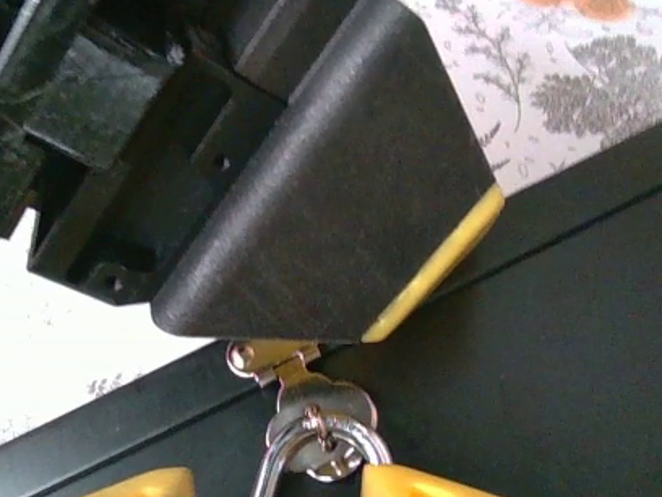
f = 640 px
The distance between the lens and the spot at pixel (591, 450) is 12.5 centimetres.
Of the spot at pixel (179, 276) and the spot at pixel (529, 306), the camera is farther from the spot at pixel (529, 306).
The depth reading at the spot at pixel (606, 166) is 15.4 centimetres.
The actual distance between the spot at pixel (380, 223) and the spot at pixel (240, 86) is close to 3.0 centimetres.
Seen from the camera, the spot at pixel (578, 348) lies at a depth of 13.5 centimetres.
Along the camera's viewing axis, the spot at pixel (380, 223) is 9.9 centimetres out.
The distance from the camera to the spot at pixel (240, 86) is 8.6 centimetres.
